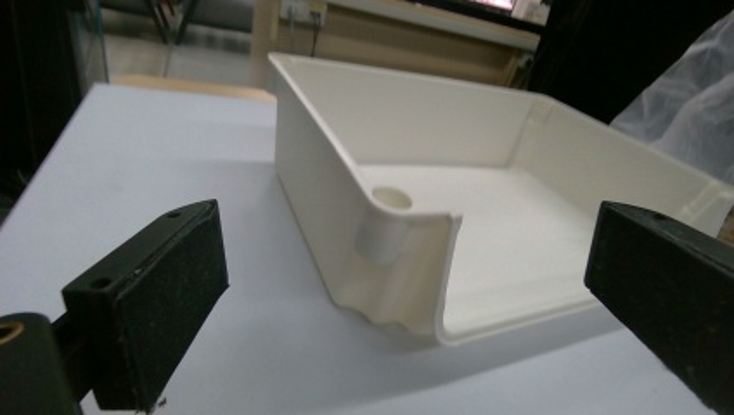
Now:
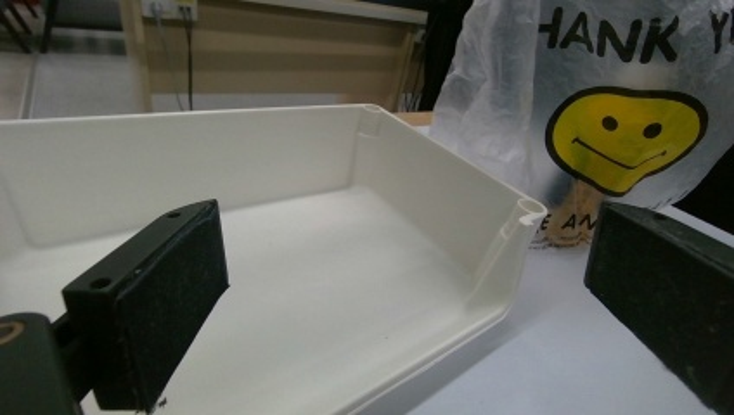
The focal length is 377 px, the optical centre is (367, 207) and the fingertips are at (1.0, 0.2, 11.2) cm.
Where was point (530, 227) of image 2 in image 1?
[729, 201]
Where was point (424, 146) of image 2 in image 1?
[601, 135]
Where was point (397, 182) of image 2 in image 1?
[560, 167]
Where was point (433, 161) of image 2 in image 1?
[609, 149]
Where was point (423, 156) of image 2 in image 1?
[597, 144]
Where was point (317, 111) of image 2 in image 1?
[489, 93]
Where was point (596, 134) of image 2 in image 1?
out of view
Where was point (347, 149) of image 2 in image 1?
[512, 133]
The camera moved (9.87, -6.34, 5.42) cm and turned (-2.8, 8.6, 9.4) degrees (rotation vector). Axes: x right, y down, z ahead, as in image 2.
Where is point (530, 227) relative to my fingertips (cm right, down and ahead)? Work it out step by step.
In image 1: (729, 201)
Lens distortion: small
Corrected for the turn = (729, 201) rotated by (2.8, -8.6, -9.4) degrees = (629, 136)
Disparity in x = 629 - 530 = 99 px
Pixels from centre = 629 - 367 = 262 px
Depth = (focal length * move right - pixels from centre * move ahead) / disparity = (377 * 9.87 - 262 * 5.42) / 99 = (3720.99 - 1420.04) / 99 = 2300.95 / 99 = 23.2 cm
Right of the camera = (x - centre x) * depth / focal length = (530 - 367) * 23.2 / 377 = 10.0 cm
Down from the camera = (y - centre y) * depth / focal length = (227 - 207) * 23.2 / 377 = 1.2 cm
From the fingertips = (right, down, depth) - fingertips = (10.0, 1.2, 23.2) - (1.0, 0.2, 11.2) = (9.0, 1.0, 12.0) cm
If I closed now, would that point be between the fingertips? no
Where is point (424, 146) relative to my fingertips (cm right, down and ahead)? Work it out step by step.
In image 1: (601, 135)
Lens distortion: small
Corrected for the turn = (601, 135) rotated by (2.8, -8.6, -9.4) degrees = (516, 91)
Disparity in x = 516 - 424 = 92 px
Pixels from centre = 516 - 367 = 149 px
Depth = (focal length * move right - pixels from centre * move ahead) / disparity = (377 * 9.87 - 149 * 5.42) / 92 = (3720.99 - 807.58) / 92 = 2913.41 / 92 = 31.7 cm
Right of the camera: about 4.9 cm
Down from the camera: about -5.2 cm
From the fingertips = (right, down, depth) - fingertips = (4.9, -5.2, 31.7) - (1.0, 0.2, 11.2) = (3.9, -5.4, 20.5) cm
If I closed now, would that point be between the fingertips? no
